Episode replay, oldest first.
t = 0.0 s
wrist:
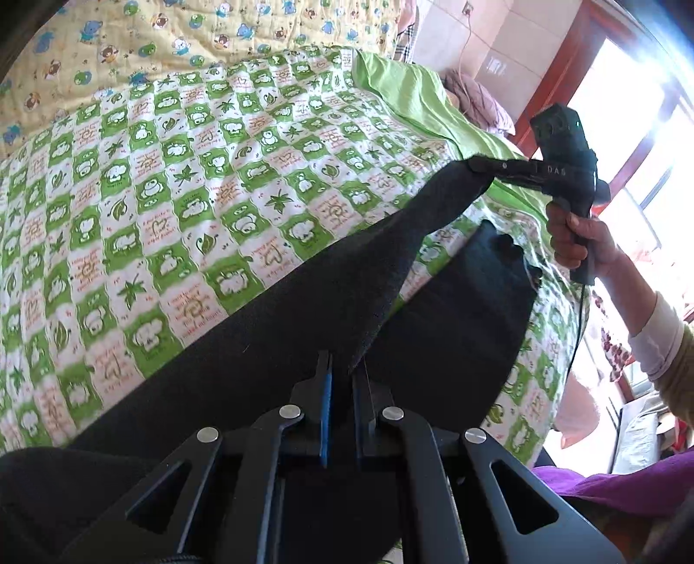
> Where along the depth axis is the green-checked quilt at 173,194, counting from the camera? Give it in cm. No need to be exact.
around 22 cm
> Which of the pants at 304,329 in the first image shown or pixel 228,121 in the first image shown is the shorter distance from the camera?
the pants at 304,329 in the first image shown
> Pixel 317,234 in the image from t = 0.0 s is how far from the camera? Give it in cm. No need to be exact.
around 25 cm
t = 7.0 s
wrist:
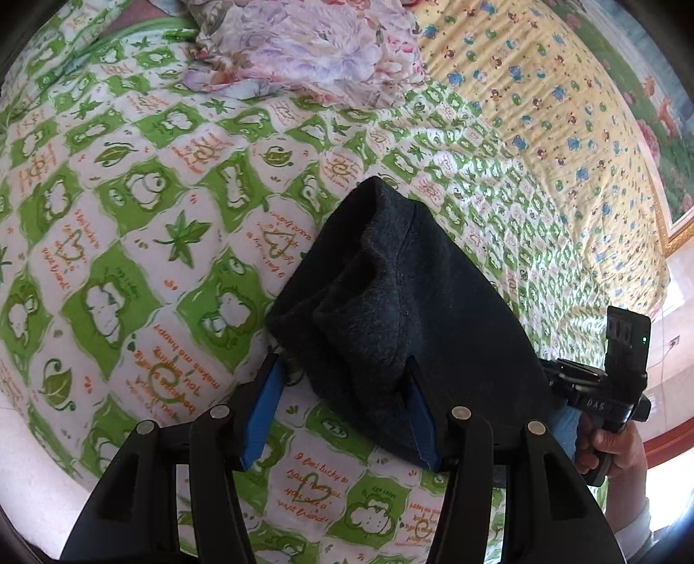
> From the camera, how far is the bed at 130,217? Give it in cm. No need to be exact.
around 10 cm
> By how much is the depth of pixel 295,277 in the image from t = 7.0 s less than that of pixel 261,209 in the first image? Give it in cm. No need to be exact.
12 cm
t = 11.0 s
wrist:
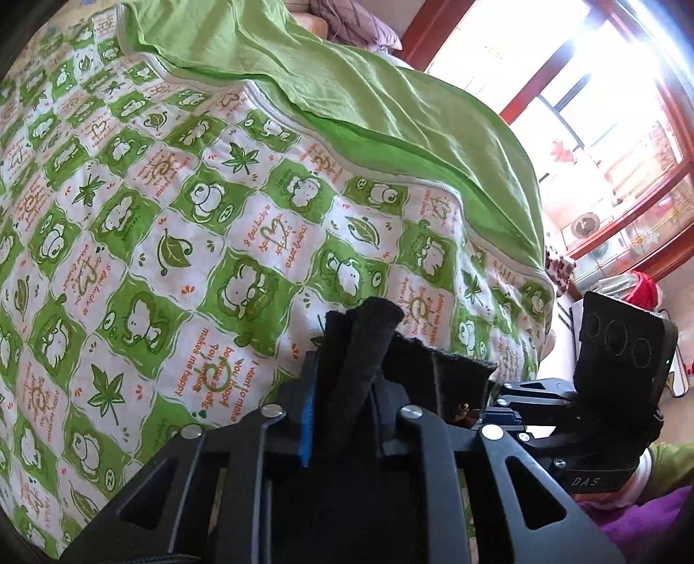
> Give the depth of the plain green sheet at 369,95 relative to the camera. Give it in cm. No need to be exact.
around 25 cm
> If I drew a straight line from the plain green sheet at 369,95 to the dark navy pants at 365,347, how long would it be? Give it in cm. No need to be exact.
around 30 cm
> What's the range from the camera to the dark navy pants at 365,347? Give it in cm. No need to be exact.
around 10 cm
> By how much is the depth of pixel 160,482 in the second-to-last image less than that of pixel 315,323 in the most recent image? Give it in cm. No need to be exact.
9 cm
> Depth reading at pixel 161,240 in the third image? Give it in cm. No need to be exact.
around 12 cm
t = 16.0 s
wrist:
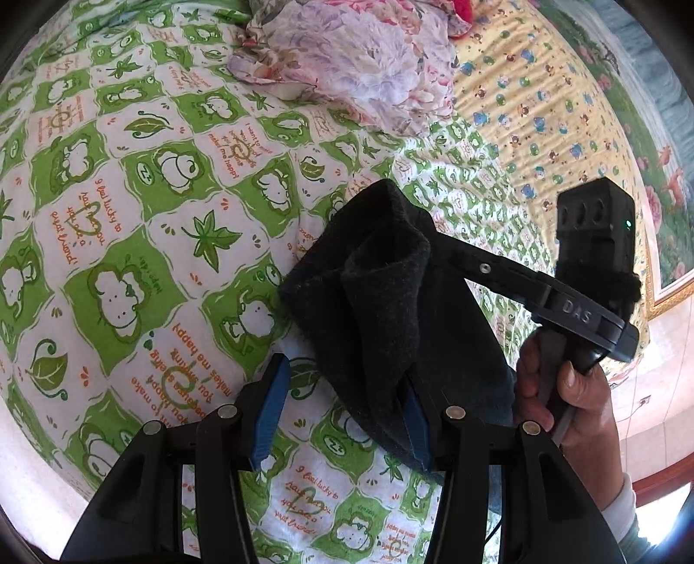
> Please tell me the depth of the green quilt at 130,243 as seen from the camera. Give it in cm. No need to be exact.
around 8 cm
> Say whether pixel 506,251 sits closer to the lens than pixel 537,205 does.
yes
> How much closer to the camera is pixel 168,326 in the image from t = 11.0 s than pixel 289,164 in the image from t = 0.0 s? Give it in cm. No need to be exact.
17 cm
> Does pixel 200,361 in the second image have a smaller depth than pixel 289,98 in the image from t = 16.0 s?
yes
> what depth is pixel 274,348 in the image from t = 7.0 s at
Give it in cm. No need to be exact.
around 12 cm
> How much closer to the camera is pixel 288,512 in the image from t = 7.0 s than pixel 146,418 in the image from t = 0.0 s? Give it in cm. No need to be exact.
3 cm
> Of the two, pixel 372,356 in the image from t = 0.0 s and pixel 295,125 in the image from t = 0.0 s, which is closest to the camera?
pixel 372,356 in the image from t = 0.0 s
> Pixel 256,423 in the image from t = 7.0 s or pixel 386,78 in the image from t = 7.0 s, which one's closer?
pixel 256,423 in the image from t = 7.0 s
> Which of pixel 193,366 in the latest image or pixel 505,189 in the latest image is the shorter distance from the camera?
pixel 193,366 in the latest image
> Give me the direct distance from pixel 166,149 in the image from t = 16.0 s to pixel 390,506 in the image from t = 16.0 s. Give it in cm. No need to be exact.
around 23 cm
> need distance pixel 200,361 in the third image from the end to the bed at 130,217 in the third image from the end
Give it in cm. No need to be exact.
around 8 cm
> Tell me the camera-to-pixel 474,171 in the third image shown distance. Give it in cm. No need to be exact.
around 26 cm
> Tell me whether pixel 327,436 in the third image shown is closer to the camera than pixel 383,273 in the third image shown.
yes
